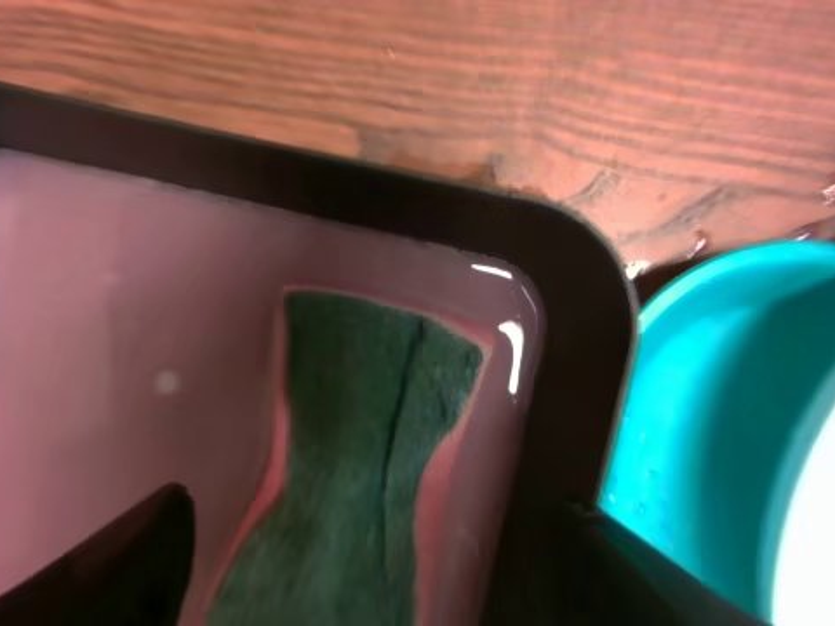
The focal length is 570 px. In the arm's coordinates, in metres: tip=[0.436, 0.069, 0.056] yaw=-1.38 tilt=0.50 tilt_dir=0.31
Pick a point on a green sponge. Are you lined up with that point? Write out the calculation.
Green sponge: pixel (380, 367)
Where the gripper would land: (379, 449)
Gap right in the picture ≈ 0.000 m
Gap up in the picture ≈ 0.021 m
Picture right, in the arm's axes = (cos(yaw), sin(yaw)) = (cos(-1.38), sin(-1.38)) = (0.190, -0.982)
Picture up, in the arm's axes = (-sin(yaw), cos(yaw)) = (0.982, 0.190)
Move = gap right · picture right + gap up · picture up = 0.000 · (0.190, -0.982) + 0.021 · (0.982, 0.190) = (0.021, 0.004) m
Target = tip + move = (0.436, 0.069) + (0.021, 0.004) = (0.457, 0.073) m
Length of the move = √(0.021² + 0.004²) = 0.021 m
Lined up (within 0.02 m)? 0.021 ≥ 0.02, so no
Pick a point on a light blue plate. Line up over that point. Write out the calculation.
Light blue plate: pixel (755, 322)
Where the gripper would land: (379, 449)
Gap right in the picture ≈ 0.097 m
Gap up in the picture ≈ 0.033 m
Picture right, in the arm's axes = (cos(yaw), sin(yaw)) = (cos(-1.38), sin(-1.38)) = (0.190, -0.982)
Picture up, in the arm's axes = (-sin(yaw), cos(yaw)) = (0.982, 0.190)
Move = gap right · picture right + gap up · picture up = 0.097 · (0.190, -0.982) + 0.033 · (0.982, 0.190) = (0.051, -0.089) m
Target = tip + move = (0.436, 0.069) + (0.051, -0.089) = (0.487, -0.020) m
Length of the move = √(0.051² + (-0.089)²) = 0.103 m
Lined up before the move (within 0.02 m)? 0.103 ≥ 0.02, so no
